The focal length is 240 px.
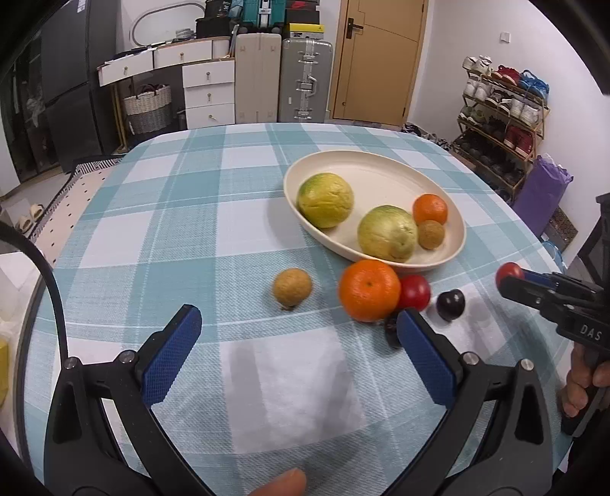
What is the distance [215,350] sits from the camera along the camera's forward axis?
6.09 inches

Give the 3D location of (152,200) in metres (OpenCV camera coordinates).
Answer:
(-0.202, -0.053, 0.277)

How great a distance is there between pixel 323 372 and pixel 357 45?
2.612m

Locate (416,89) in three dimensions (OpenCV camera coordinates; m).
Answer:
(1.424, -1.817, 2.142)

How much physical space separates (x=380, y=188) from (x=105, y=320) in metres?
0.371

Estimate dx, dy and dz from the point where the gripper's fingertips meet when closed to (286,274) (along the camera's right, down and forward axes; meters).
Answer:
(-0.009, -0.008, 0.049)

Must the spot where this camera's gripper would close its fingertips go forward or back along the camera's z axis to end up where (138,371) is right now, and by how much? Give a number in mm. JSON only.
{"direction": "back", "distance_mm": 75}

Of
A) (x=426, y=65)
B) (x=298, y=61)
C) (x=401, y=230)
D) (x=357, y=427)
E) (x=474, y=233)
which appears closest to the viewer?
(x=357, y=427)

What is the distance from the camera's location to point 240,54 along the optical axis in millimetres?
1253

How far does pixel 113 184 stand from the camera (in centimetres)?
30.0

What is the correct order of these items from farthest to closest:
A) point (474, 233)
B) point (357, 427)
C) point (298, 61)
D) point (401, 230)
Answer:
point (298, 61) > point (474, 233) > point (401, 230) > point (357, 427)

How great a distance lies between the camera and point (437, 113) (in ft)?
6.613

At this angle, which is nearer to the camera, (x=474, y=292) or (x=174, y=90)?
(x=474, y=292)

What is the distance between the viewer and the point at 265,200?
0.957ft

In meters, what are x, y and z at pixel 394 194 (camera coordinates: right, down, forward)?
(0.138, -0.065, 0.314)

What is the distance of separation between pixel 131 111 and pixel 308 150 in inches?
74.31

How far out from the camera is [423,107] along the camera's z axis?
219.4 centimetres

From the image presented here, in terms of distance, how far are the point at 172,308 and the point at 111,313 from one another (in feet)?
0.220

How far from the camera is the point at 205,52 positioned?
117.7cm

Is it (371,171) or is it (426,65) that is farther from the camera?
(426,65)

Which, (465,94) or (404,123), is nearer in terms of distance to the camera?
(465,94)

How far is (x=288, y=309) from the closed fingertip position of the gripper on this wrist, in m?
0.062

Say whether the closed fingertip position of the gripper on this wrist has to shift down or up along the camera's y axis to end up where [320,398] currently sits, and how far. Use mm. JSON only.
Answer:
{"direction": "down", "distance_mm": 76}

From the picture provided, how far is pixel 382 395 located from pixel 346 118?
8.680 feet

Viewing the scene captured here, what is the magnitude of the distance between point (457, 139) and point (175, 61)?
2.472 metres

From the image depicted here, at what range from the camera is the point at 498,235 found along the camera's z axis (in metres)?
0.280

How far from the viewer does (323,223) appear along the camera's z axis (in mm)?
236
